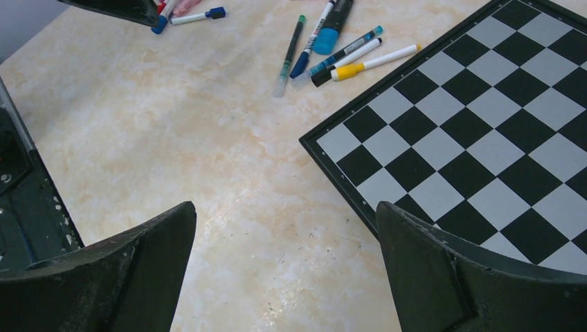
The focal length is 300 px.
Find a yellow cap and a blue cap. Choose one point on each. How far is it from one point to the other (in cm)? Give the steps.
Yellow cap: pixel (347, 72), depth ≈ 37.9 cm
Blue cap: pixel (327, 38), depth ≈ 40.1 cm
Difference across the image ≈ 5.8 cm
Depth difference = 40.1 - 37.9 = 2.2 cm
Straight-line distance = √(difference across the image² + depth difference²) = √(5.8² + 2.2²) = 6.2 cm
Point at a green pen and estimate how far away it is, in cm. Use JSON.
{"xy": [282, 79], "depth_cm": 41.3}
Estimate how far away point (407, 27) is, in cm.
39.3
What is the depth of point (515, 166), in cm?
27.4
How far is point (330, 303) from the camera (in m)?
0.290
